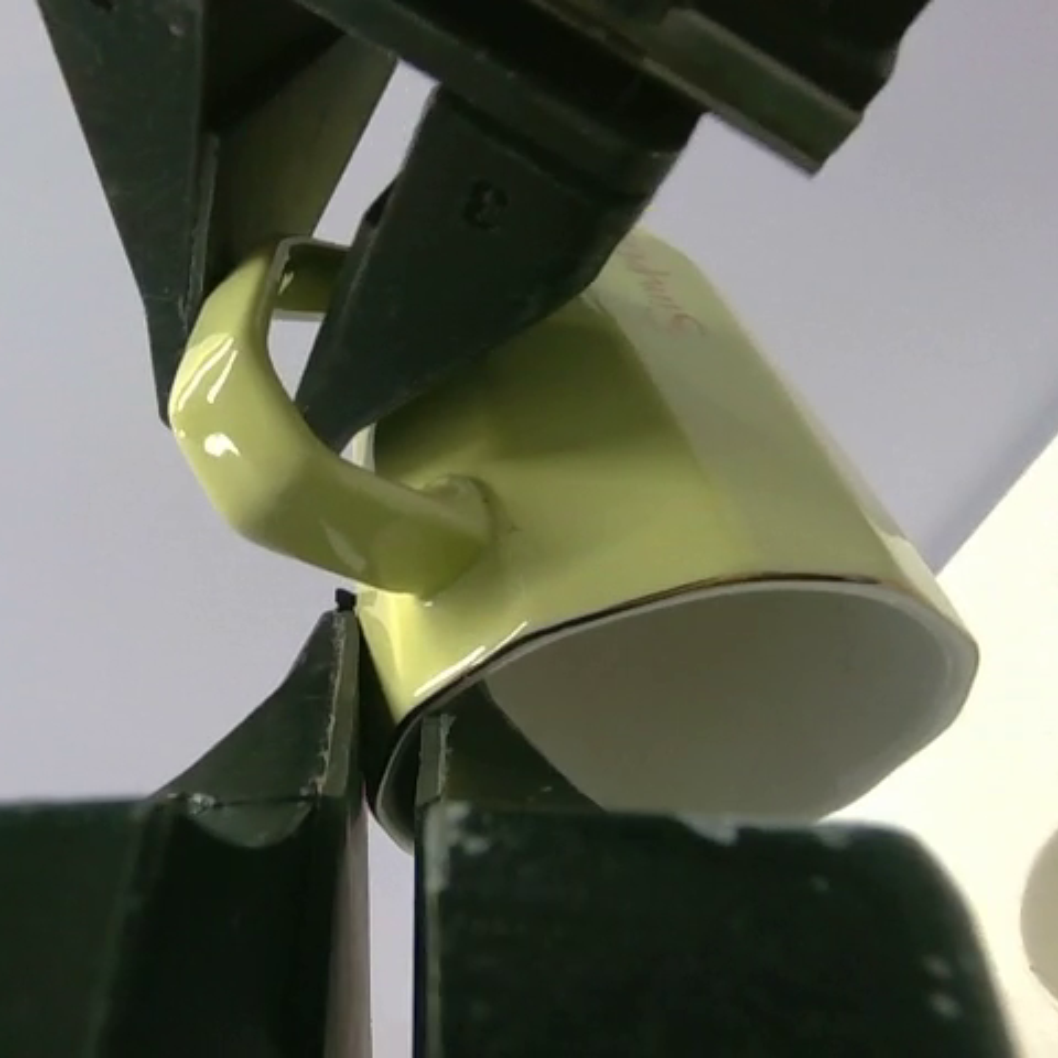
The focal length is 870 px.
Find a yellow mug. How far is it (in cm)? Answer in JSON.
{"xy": [609, 527], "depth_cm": 10.5}
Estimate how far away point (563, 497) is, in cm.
10.9
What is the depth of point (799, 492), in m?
0.11
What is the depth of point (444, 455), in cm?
12.0
